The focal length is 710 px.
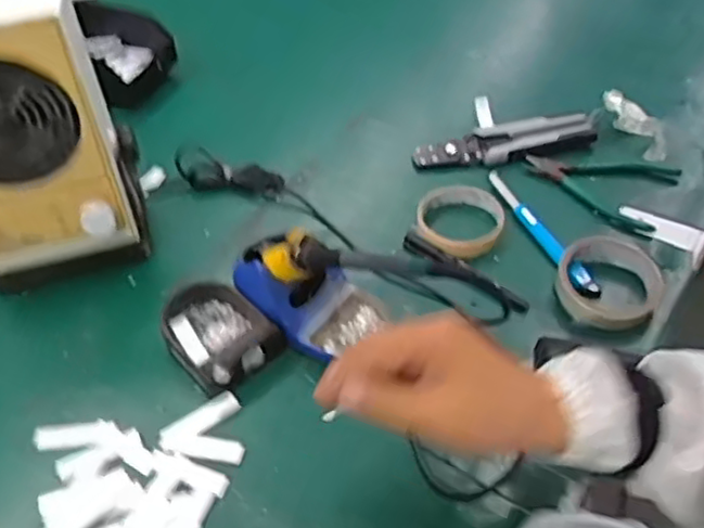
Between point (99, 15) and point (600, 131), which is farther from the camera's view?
point (99, 15)

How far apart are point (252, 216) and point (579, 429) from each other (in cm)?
41.4

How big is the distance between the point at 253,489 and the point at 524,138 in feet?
1.52

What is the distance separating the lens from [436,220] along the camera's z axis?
71.9 centimetres

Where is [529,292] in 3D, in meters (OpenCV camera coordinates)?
(0.161, 0.025, 0.645)

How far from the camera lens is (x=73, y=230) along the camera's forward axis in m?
0.62

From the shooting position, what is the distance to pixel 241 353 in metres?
0.58

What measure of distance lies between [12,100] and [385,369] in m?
0.37

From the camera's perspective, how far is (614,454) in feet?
1.32

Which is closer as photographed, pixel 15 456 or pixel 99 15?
pixel 15 456

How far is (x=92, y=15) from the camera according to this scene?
87.1 centimetres

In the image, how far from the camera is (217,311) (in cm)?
63.6

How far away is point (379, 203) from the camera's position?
0.74 m

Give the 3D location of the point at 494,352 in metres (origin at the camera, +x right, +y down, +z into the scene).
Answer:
(0.084, 0.052, 0.421)

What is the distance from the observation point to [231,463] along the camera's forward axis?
54.4 cm

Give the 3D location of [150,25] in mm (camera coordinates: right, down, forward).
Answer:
(-245, -290, 860)

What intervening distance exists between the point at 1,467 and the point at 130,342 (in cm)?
14.1

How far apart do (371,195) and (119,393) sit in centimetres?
31.6

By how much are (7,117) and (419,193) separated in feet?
1.28

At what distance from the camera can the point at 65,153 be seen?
0.58 m

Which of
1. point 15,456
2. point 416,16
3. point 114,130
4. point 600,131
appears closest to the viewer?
point 15,456

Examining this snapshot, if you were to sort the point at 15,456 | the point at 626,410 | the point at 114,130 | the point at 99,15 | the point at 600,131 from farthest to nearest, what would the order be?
the point at 99,15 → the point at 600,131 → the point at 114,130 → the point at 15,456 → the point at 626,410

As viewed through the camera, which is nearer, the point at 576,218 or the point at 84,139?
the point at 84,139
